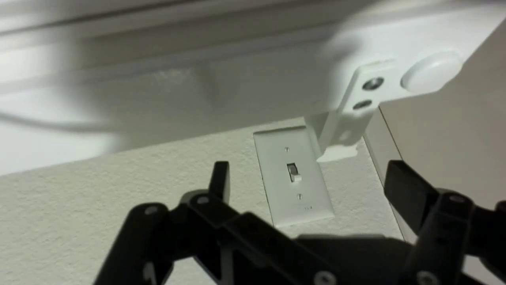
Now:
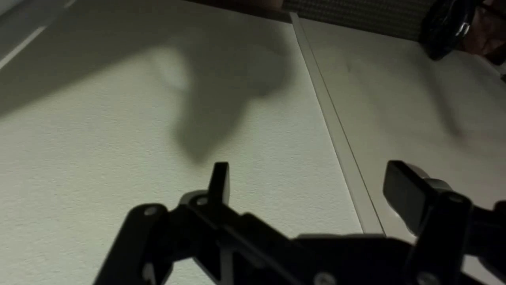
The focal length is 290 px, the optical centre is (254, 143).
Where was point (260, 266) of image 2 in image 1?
on the gripper
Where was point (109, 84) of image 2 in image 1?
out of view
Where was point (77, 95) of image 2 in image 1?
out of view
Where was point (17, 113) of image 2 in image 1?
out of view
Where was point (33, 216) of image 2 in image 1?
out of view
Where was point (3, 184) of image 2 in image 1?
out of view
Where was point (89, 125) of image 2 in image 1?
out of view
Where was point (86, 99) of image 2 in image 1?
out of view
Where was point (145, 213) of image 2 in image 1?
on the gripper
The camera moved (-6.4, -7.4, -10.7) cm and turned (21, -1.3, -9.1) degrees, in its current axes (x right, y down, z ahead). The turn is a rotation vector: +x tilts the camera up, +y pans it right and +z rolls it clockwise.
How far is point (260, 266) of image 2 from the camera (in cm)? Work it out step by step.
In image 1: it moves with the camera, so can't triangulate
Depth ≈ 8.1 cm
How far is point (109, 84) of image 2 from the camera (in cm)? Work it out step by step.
In image 1: out of view, so can't triangulate
Depth ≈ 42.5 cm
